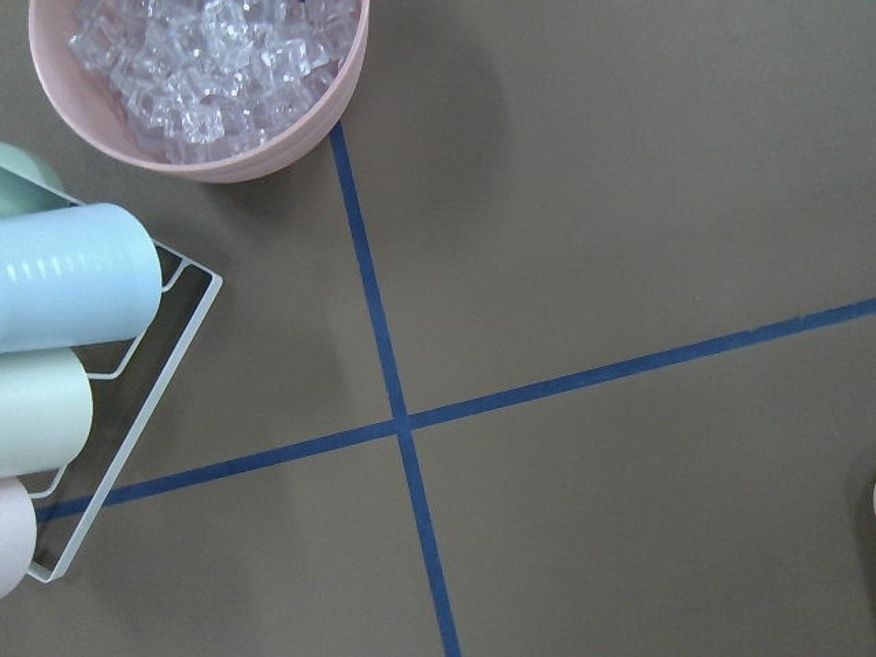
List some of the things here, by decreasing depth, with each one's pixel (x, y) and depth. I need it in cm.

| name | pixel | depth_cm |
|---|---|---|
| pink bowl | [86, 106] | 37.3 |
| white cup | [18, 524] | 32.9 |
| white cup | [45, 396] | 32.2 |
| light blue cup | [85, 274] | 31.0 |

